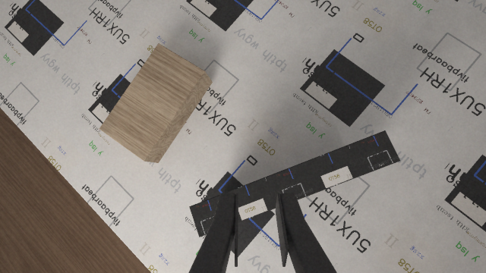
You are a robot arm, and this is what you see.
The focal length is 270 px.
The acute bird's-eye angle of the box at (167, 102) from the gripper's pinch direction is 57°.
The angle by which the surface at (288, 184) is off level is 0°.
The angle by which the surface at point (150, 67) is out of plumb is 90°.
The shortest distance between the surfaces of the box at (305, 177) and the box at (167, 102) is 10.8 centimetres.
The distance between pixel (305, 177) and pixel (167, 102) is 22.4 centimetres.
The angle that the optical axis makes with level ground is 78°.
